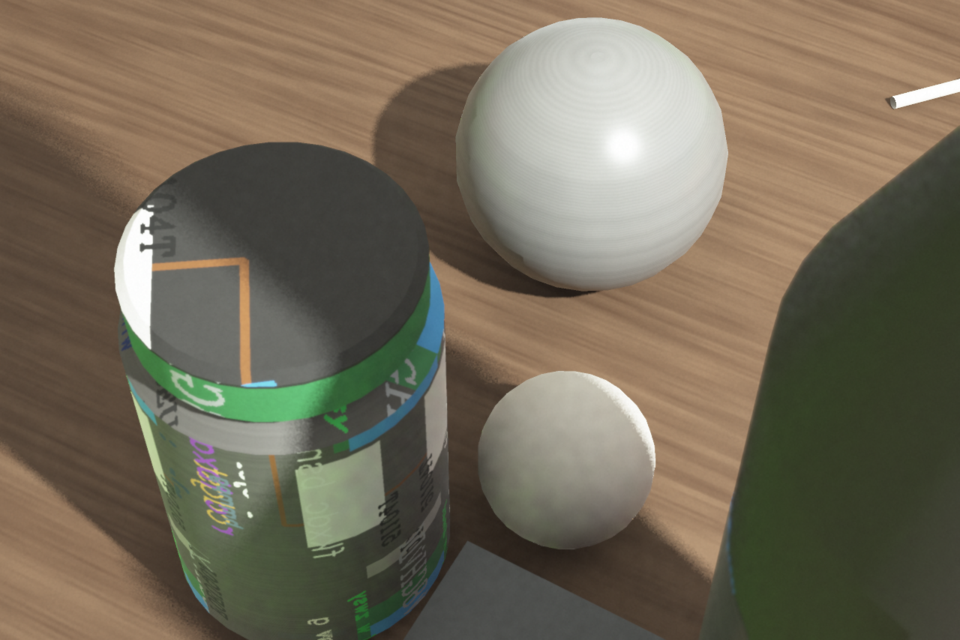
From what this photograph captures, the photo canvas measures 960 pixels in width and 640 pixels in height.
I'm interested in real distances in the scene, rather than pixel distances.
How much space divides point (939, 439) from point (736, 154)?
11.94 inches

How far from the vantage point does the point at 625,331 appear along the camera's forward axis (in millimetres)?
425

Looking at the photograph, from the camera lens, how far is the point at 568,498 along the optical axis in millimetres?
360

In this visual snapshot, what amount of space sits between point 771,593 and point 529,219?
8.00 inches

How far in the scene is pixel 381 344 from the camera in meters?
0.294

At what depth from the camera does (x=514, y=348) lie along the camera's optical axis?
1.382 feet

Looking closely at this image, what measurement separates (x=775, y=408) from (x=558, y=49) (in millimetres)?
218

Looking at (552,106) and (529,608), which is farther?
(552,106)

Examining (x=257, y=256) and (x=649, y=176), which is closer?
(x=257, y=256)

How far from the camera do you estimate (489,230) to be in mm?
404

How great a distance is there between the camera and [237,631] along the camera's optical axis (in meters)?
0.367

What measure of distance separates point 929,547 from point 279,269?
160mm

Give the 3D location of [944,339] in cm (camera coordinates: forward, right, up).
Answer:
(16.2, 4.5, -0.2)

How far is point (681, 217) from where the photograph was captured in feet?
1.294

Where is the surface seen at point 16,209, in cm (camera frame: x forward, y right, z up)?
(44.8, -12.3, 2.9)

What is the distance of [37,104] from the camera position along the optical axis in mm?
471

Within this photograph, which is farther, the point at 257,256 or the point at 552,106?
the point at 552,106
